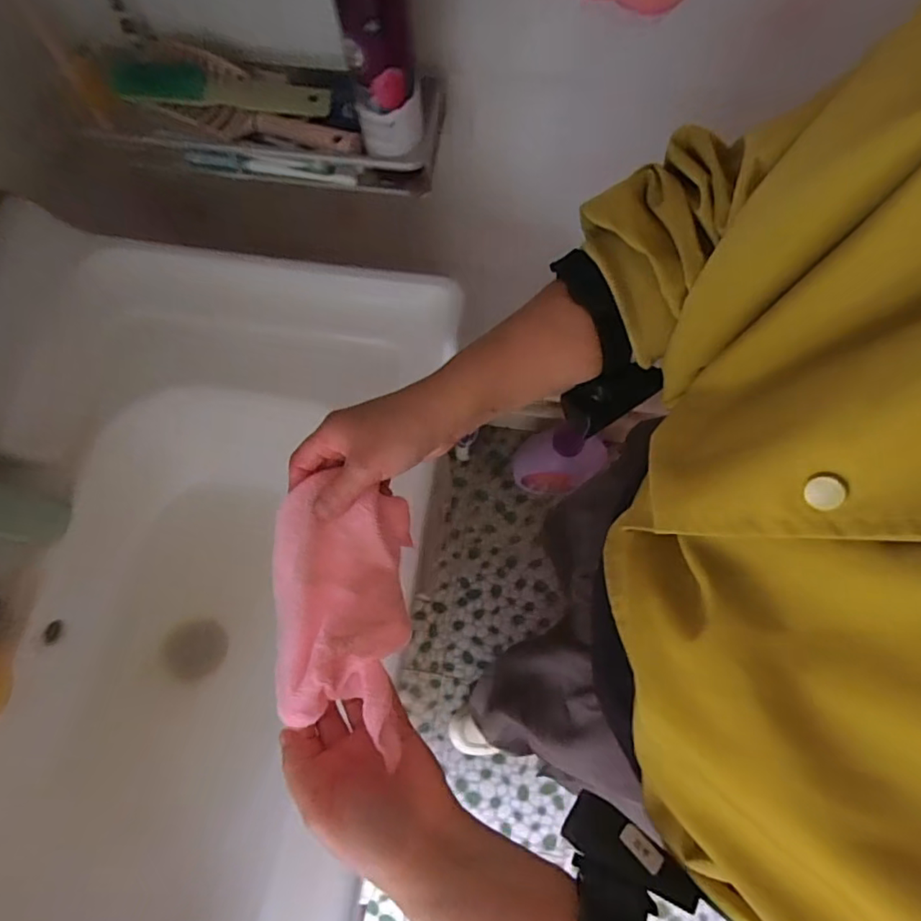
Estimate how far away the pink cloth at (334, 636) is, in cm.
34.8
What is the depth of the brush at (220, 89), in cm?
55.3
